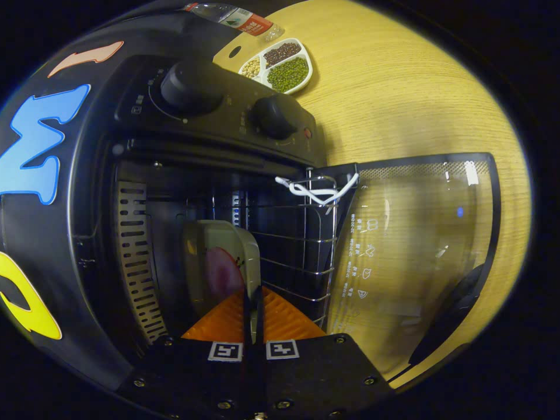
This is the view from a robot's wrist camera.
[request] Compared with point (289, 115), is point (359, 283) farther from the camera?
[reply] Yep
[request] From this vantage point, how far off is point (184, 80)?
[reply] 2.3 inches
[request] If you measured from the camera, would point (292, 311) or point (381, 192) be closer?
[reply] Point (292, 311)
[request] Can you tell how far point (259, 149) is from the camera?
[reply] 4.4 inches
